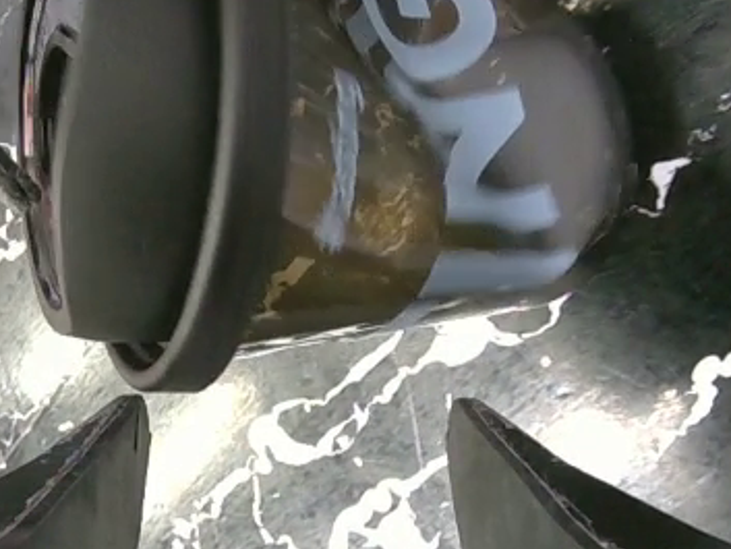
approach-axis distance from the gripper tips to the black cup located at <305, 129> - 0.011 m
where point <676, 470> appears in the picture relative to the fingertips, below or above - Below
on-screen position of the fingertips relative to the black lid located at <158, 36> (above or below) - Below
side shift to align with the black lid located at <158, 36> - Left 0.018 m
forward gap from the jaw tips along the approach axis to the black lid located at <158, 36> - 0.016 m
